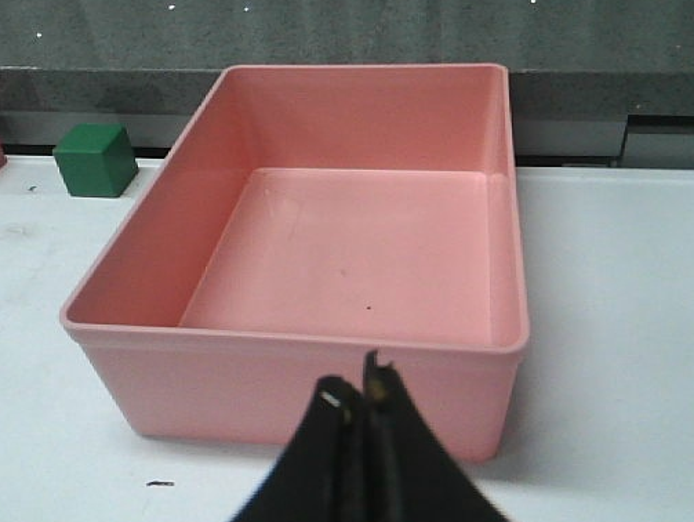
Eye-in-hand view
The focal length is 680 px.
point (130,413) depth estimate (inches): 15.8
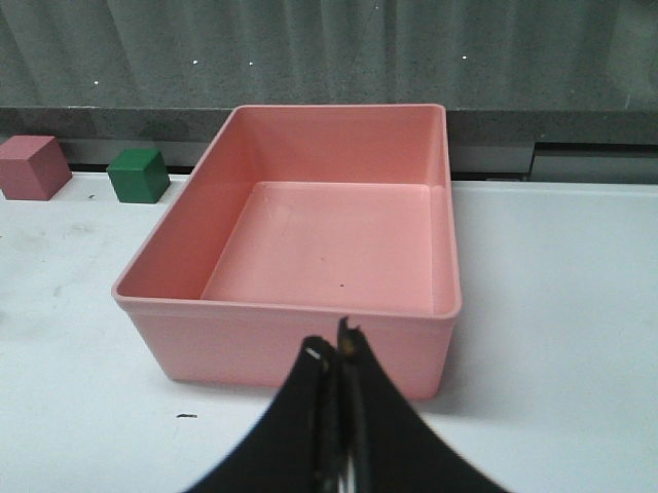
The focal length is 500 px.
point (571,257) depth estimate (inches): 19.6
